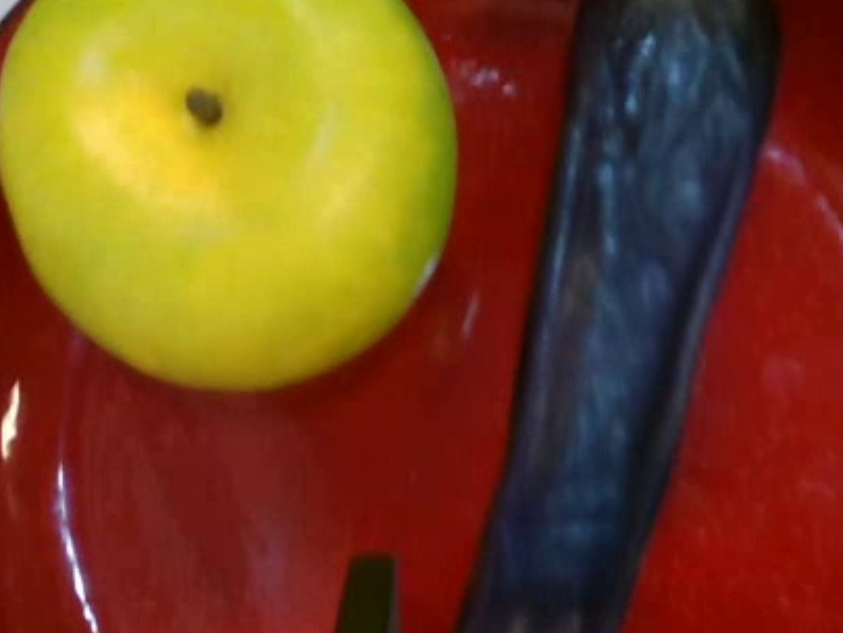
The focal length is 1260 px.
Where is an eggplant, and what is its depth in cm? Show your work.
Pixel: (677, 36)
Edge pixels: (525, 331), (694, 366)
Size in the image = √((694 - 525)² + (366 - 331)²) = 173 px
Physical size ≈ 3.1 cm
Depth = focal length × physical size / size in the image = 1260 × 3.1 / 173 = 22.6 cm
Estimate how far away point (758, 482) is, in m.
0.258
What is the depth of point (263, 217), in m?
0.206
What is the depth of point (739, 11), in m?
0.233
